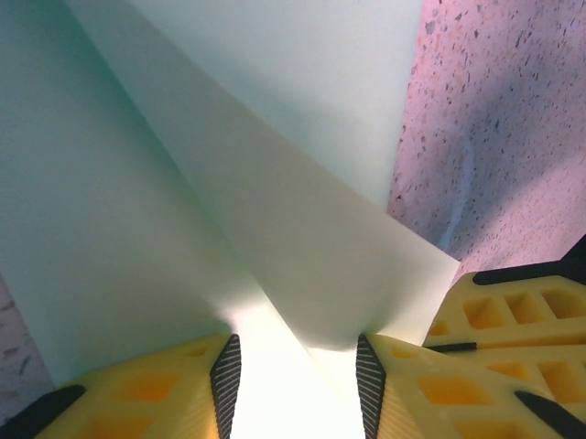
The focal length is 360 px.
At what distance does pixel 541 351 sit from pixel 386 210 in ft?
0.189

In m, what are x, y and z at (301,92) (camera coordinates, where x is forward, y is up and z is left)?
(0.078, 0.028, -0.002)

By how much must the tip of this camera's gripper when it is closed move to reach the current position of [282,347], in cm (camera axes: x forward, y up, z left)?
(1.5, -0.5, 0.4)

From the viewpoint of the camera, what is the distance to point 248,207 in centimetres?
7.8

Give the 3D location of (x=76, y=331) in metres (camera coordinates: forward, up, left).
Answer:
(0.065, -0.021, 0.040)

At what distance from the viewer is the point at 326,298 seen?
0.317ft

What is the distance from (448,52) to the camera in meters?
0.108

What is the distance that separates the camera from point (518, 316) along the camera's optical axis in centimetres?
11.0

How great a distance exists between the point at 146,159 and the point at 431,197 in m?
0.108

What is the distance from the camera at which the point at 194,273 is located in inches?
3.04

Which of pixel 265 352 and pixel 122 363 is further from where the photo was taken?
pixel 265 352

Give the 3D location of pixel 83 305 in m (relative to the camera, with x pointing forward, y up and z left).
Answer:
(0.064, -0.016, 0.038)

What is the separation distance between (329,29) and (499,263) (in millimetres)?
214

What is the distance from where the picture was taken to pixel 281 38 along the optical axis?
0.229 feet

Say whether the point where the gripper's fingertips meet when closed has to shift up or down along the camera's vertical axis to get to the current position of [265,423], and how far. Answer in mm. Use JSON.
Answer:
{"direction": "down", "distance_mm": 35}

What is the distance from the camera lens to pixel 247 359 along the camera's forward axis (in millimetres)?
100

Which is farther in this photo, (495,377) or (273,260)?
(273,260)

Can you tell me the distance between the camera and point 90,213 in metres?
0.059

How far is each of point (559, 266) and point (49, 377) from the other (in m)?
0.142

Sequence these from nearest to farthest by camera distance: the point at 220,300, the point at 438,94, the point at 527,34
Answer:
the point at 220,300 → the point at 438,94 → the point at 527,34

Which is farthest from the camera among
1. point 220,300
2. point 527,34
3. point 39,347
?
point 527,34

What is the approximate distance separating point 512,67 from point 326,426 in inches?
6.48

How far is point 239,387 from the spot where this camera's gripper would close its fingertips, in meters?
0.024

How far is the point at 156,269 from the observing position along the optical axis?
71mm

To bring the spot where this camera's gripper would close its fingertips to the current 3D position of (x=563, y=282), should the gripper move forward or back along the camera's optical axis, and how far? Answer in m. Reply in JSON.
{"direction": "forward", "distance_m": 0.018}

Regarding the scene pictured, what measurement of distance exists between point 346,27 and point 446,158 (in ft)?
0.236

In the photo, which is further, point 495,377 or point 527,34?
point 527,34
